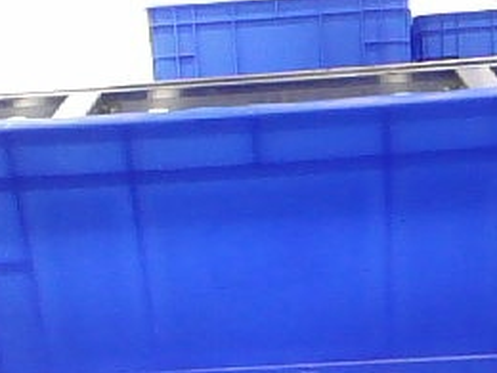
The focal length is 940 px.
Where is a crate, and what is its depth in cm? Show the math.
Location: (360, 27)
Edges: (152, 44), (409, 25)
Size in pixels = sqrt((409 - 152)^2 + (44 - 25)^2) = 258 px
Actual size ≈ 42.0 cm
Distance = focal length * actual size / size in pixels = 940 * 42.0 / 258 = 153.0 cm
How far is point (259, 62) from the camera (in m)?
1.548
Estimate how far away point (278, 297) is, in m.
0.537
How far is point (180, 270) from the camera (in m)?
0.533
